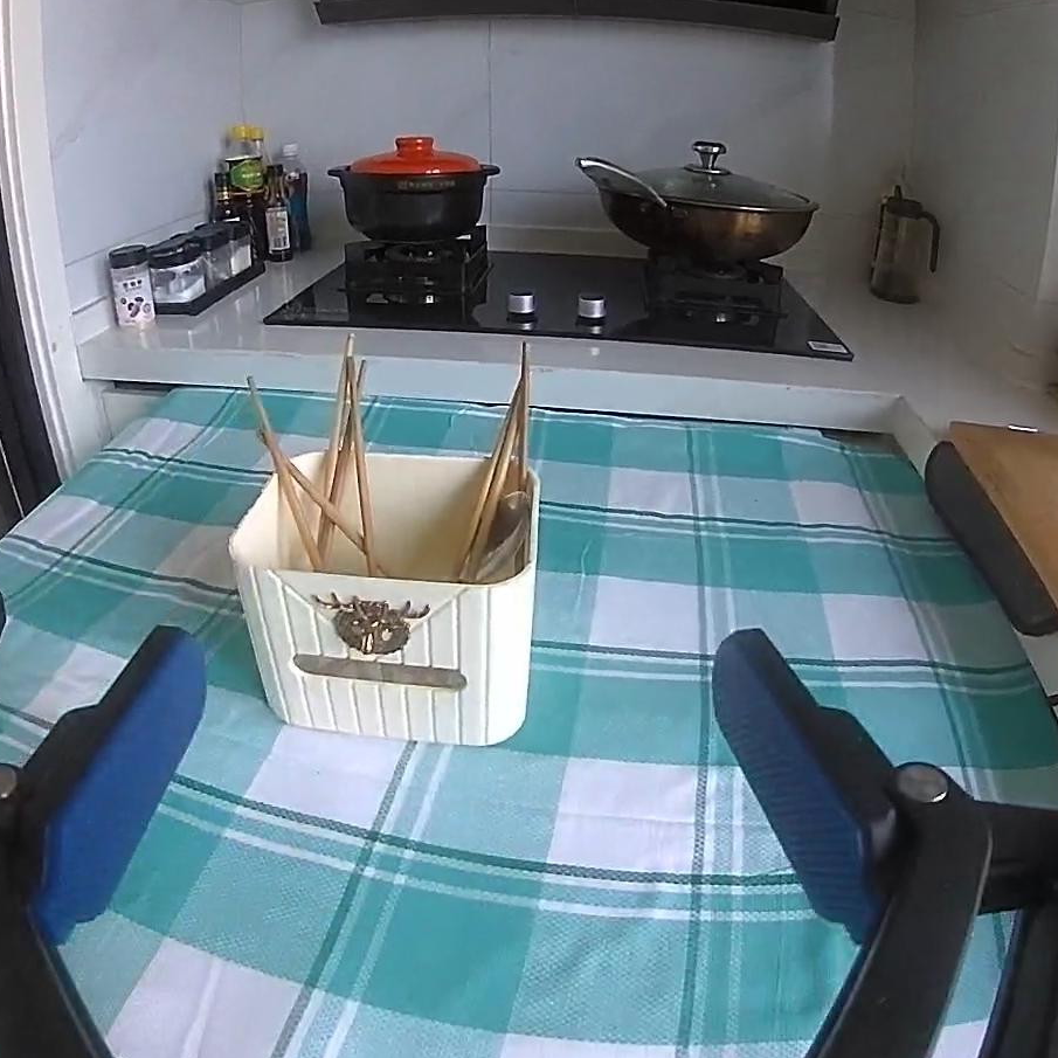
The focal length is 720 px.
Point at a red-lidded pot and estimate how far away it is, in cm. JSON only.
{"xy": [414, 191], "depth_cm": 94.0}
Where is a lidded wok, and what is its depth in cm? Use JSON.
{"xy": [702, 206], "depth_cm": 81.3}
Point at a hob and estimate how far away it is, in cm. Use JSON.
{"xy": [553, 305], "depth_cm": 94.5}
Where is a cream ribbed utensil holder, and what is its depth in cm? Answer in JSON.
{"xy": [399, 637], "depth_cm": 35.4}
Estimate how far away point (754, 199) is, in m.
0.835
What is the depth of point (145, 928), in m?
0.271
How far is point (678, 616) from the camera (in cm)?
48.7
